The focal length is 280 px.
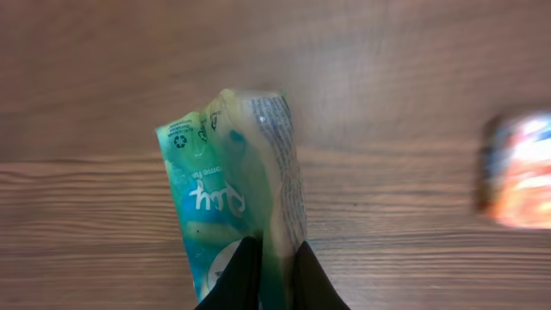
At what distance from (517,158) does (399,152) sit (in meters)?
0.073

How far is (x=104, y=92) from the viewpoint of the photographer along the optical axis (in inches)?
8.55

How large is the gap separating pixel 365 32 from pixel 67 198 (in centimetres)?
26.9

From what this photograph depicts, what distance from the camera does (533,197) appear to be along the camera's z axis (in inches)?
7.31

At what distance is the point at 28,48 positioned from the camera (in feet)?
0.712

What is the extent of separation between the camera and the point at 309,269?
0.071m

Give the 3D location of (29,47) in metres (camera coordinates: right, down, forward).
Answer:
(-0.193, -0.085, 0.217)

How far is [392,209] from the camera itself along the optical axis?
8.50 inches

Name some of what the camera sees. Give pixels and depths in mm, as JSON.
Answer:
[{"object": "orange packet", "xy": [516, 172], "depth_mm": 185}]

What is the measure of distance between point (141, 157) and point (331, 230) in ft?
0.528

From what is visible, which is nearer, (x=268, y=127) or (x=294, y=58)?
(x=268, y=127)

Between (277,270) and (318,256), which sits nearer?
(277,270)

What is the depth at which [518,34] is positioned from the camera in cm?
20.0

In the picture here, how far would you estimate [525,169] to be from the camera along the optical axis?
184 millimetres

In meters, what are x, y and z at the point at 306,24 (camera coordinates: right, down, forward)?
(0.022, -0.097, 0.206)

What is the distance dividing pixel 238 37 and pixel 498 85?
0.196 m

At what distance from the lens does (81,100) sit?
0.219 meters
